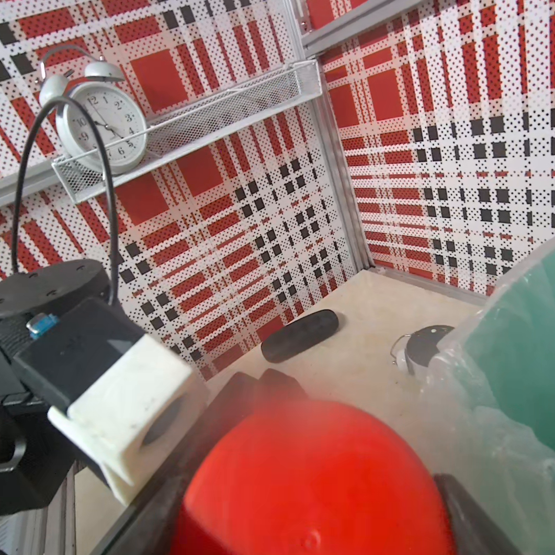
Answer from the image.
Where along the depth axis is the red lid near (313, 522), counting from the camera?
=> about 7.1 centimetres
